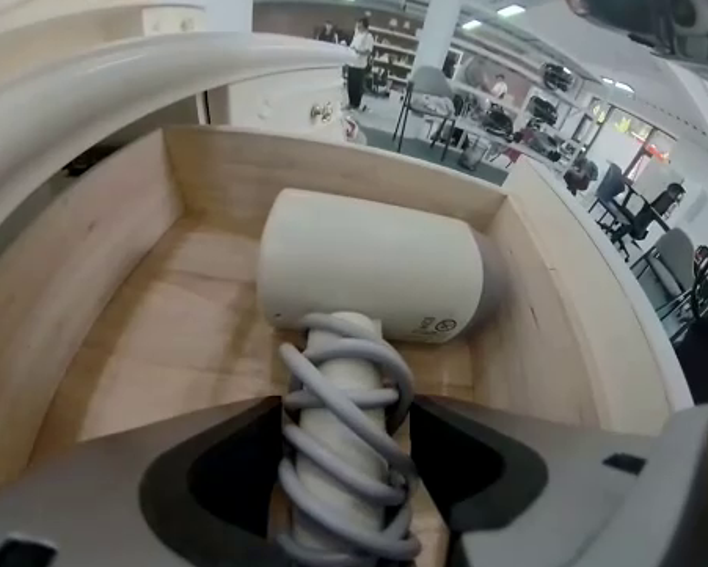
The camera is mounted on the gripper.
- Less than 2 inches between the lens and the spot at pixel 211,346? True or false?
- false
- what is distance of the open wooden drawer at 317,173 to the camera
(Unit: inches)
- Along the camera's viewing axis, the open wooden drawer at 317,173 is 5.9 inches out.
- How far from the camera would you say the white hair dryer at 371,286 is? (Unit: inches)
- The distance from the camera to the white hair dryer at 371,286 is 4.1 inches.
